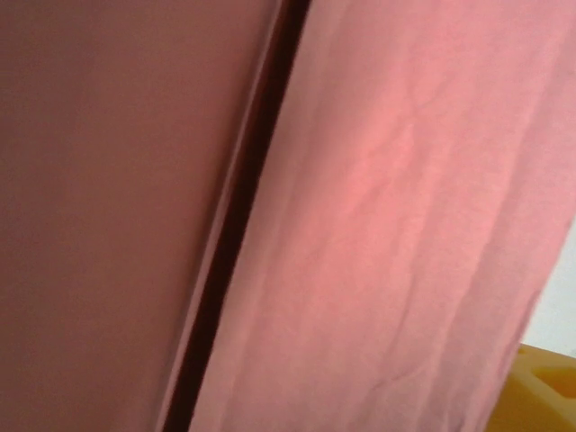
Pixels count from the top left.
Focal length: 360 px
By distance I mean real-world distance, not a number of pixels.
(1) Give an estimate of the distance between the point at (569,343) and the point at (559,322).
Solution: 10 mm
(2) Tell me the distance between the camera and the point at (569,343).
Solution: 155 mm
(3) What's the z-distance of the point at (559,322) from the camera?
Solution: 154 mm
